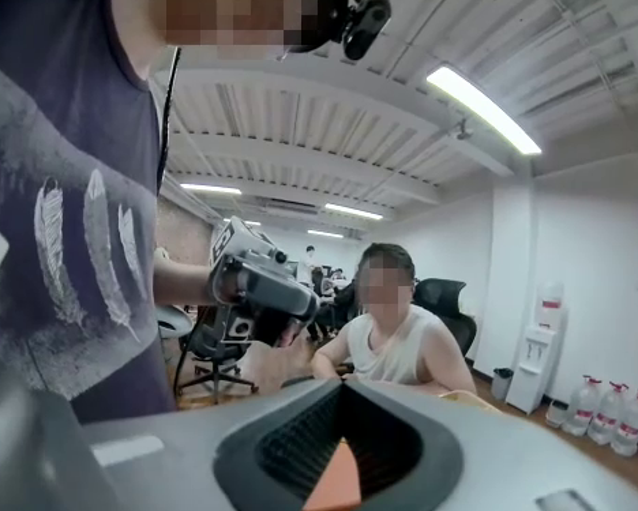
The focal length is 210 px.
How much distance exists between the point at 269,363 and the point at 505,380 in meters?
2.65

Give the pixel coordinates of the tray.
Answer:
(330, 480)

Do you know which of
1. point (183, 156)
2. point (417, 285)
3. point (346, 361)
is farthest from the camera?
point (183, 156)

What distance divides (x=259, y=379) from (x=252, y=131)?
319.9 centimetres

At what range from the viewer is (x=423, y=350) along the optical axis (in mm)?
526

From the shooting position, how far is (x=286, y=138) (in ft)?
9.49

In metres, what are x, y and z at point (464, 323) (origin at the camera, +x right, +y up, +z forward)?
(0.598, -0.273, 0.689)

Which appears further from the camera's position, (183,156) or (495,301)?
(183,156)

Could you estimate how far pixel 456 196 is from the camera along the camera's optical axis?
284.0 centimetres

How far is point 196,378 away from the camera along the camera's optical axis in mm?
1603

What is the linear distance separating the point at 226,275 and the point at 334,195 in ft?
14.73

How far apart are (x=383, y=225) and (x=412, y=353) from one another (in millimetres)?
4506

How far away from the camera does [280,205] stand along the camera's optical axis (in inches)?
190.25

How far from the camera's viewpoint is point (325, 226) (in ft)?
16.25

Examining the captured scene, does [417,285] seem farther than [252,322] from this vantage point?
Yes

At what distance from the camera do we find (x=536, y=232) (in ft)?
4.92

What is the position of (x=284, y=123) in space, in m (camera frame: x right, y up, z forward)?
(-0.492, 1.749, 2.558)

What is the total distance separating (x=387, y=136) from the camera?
2413mm
